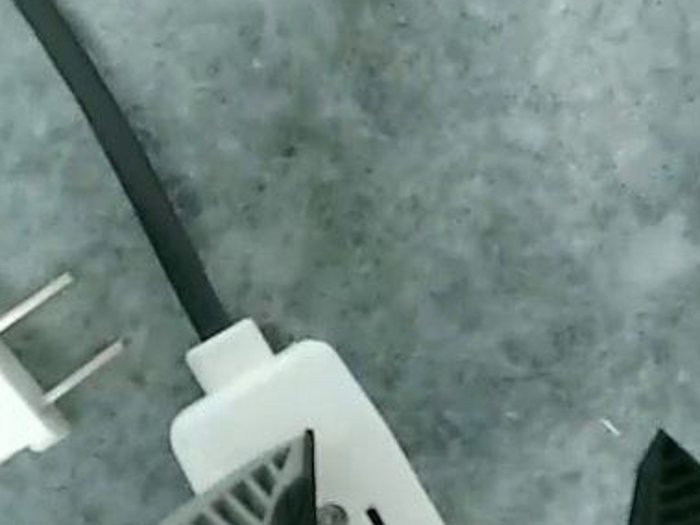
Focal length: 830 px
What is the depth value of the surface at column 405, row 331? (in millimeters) 146 millimeters
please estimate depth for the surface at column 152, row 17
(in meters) 0.14 meters
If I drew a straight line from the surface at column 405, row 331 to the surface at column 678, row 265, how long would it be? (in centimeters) 6 centimeters
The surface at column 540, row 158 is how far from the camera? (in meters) 0.15 meters
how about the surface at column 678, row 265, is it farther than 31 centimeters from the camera No
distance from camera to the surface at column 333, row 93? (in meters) 0.15 meters
